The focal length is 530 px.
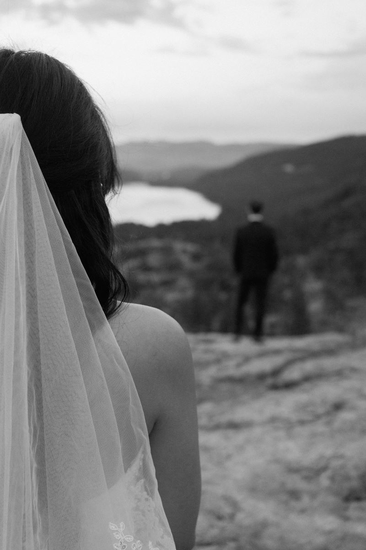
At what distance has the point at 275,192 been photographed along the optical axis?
4200cm

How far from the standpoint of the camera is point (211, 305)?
15422 millimetres

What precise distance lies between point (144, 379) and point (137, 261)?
23119 mm

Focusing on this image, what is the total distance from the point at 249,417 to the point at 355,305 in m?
12.1

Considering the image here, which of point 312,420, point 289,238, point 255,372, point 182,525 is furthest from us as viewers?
point 289,238

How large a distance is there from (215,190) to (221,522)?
3207 cm

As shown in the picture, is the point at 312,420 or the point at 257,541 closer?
the point at 257,541

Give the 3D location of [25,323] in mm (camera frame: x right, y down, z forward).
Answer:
(-255, 78, 860)

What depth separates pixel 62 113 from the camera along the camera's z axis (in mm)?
894

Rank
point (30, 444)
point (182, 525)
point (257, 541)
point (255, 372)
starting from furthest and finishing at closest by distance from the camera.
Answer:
point (255, 372) → point (257, 541) → point (182, 525) → point (30, 444)

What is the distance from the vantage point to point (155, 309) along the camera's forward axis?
3.14ft

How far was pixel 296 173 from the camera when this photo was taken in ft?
154

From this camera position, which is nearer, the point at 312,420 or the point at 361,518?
the point at 361,518

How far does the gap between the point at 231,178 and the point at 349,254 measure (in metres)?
21.4

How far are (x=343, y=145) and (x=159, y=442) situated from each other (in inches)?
1949

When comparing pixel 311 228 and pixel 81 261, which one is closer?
pixel 81 261

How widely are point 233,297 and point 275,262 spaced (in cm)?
1025

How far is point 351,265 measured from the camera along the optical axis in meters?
19.7

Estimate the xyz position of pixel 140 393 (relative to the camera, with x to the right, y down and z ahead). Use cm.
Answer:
(-8, 21, 97)

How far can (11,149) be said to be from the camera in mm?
853

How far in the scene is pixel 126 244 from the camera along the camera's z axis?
1178 mm

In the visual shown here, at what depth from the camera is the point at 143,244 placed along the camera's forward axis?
86.7 ft

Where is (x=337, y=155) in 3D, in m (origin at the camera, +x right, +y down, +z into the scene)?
(13.54, -10.45, 46.56)
